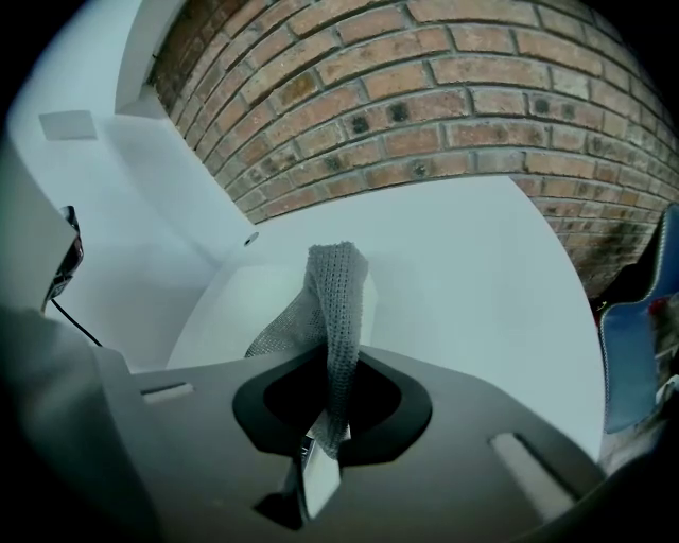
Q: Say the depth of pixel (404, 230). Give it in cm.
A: Pixel (404, 230) sits about 24.5 cm away.
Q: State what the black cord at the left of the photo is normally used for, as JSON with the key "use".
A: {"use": "carrying electrical power or signals"}
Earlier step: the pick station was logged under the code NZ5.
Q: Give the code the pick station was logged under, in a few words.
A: NZ5
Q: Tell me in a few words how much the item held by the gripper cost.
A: Can't tell from the photo.
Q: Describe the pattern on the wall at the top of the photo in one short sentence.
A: The wall has rows of reddish-brown bricks separated by grey mortar lines.
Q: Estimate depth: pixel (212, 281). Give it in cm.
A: I'd estimate 45.4 cm.
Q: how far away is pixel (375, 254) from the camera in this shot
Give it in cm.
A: Looks like 24.0 cm.
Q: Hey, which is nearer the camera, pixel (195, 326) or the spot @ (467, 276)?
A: The spot @ (467, 276), I think.
